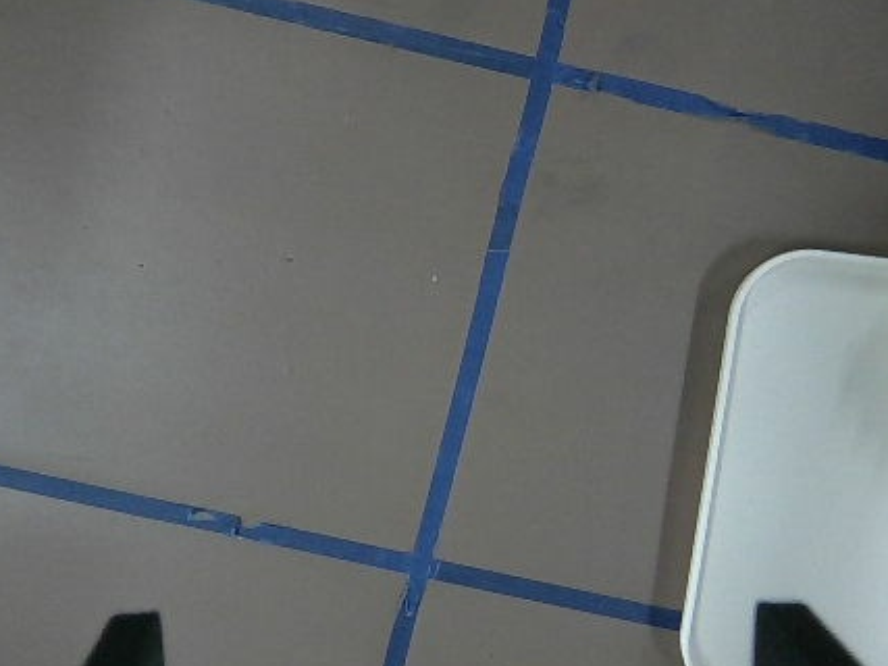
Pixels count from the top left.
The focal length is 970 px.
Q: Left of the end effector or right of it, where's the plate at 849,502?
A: right
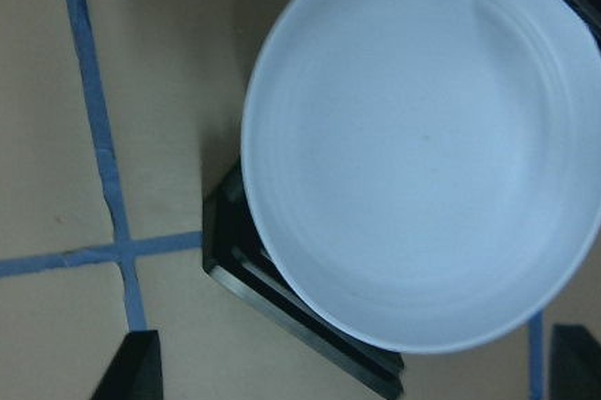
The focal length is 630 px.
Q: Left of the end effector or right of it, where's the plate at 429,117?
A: right
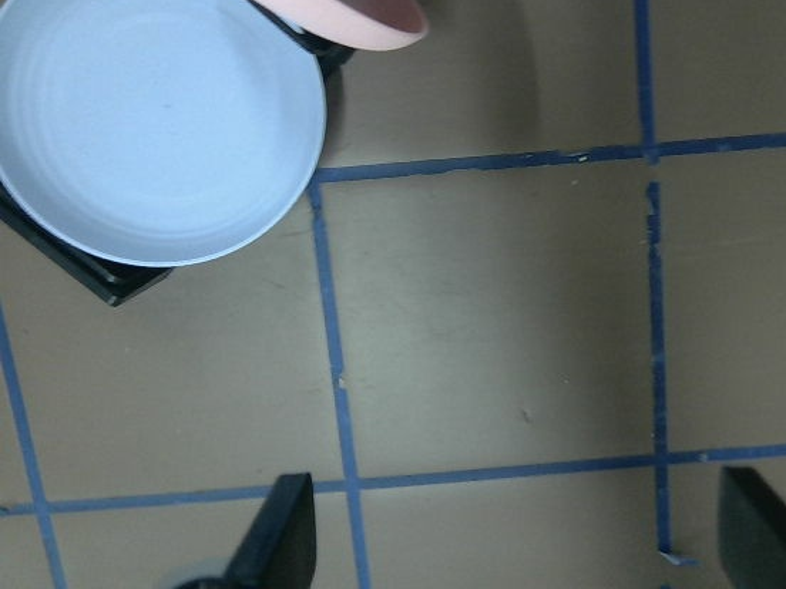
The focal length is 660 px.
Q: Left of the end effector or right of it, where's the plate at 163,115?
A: left
